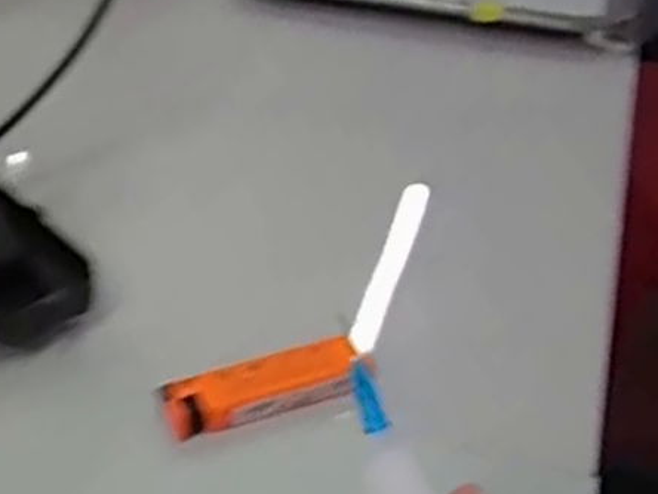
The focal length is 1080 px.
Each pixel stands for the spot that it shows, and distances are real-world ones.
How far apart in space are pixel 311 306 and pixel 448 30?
0.216 m

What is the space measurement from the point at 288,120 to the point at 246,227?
0.286 feet

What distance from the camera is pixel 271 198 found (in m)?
0.741

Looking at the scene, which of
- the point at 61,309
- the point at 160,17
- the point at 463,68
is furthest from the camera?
the point at 160,17

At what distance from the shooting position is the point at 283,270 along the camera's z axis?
2.471ft

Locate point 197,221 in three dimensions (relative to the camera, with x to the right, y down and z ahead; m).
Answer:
(-0.094, -0.018, 0.770)

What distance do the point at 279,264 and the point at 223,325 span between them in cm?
6.8

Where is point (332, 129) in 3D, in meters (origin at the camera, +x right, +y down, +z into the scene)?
(0.002, -0.076, 0.701)

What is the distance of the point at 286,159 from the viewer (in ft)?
2.376

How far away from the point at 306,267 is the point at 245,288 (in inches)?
2.06

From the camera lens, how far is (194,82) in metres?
0.732

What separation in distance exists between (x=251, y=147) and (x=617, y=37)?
9.71 inches

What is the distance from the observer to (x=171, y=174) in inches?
30.12

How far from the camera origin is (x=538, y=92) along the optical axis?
65.0 cm

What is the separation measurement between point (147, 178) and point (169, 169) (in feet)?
0.065

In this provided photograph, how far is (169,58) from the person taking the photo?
2.404 feet

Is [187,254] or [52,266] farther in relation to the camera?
[187,254]

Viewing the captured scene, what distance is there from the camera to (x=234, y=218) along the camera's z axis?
0.757 m

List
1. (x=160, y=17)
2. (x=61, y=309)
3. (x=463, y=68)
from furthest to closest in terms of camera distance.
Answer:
1. (x=160, y=17)
2. (x=463, y=68)
3. (x=61, y=309)

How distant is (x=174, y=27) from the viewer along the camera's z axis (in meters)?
0.722

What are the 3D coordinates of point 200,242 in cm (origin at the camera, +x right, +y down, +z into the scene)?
(-9.2, -0.3, 77.2)

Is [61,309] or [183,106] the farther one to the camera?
[183,106]

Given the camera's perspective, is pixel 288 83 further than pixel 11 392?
Yes
